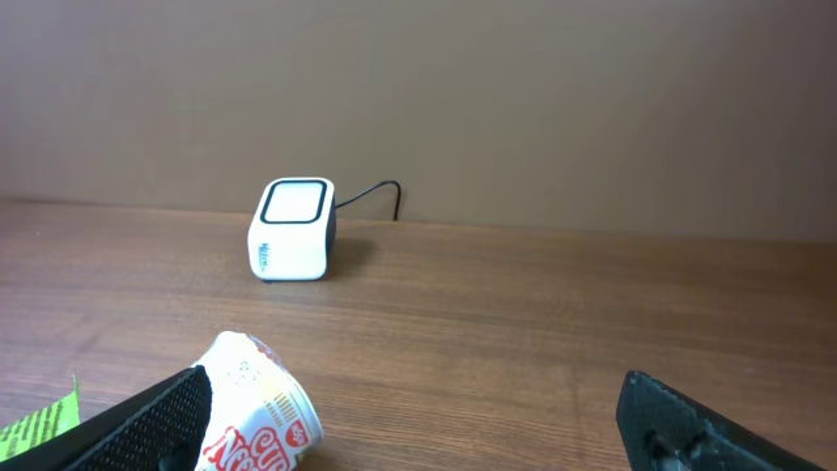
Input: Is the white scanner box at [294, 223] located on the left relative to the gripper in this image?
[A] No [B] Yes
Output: B
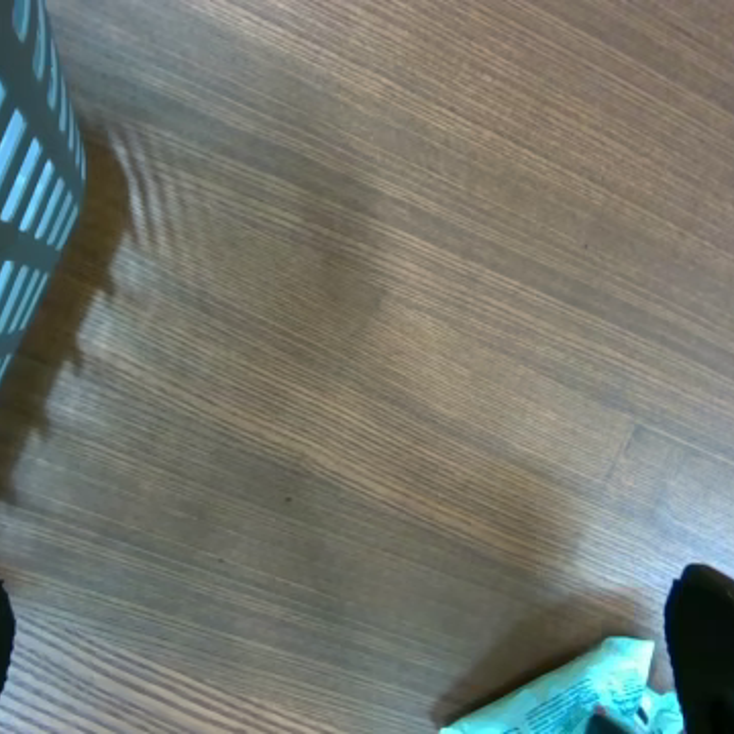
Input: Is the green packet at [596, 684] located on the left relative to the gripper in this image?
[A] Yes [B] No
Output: B
